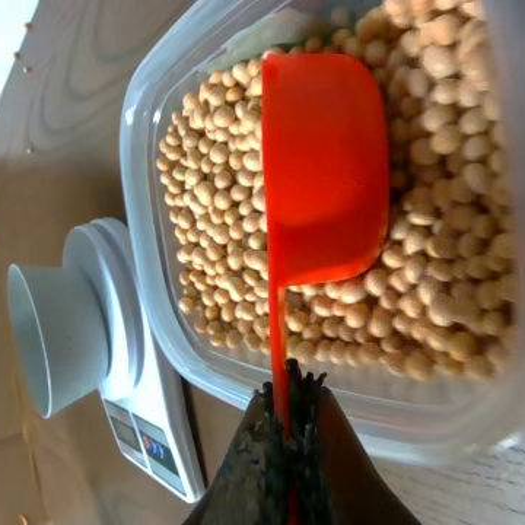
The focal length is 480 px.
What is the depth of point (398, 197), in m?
0.118
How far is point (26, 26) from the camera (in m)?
0.521
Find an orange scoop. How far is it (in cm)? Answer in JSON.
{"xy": [324, 133], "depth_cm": 10.5}
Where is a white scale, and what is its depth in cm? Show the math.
Position in the image: (140, 387)
Endpoints: (85, 225), (175, 493)
Size in pixels = √((175 - 85)² + (493 - 225)²) = 283 px
Real size ≈ 21.7 cm
Depth = focal length · real size / size in pixels = 480 · 21.7 / 283 = 36.8 cm
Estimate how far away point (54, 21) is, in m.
0.452
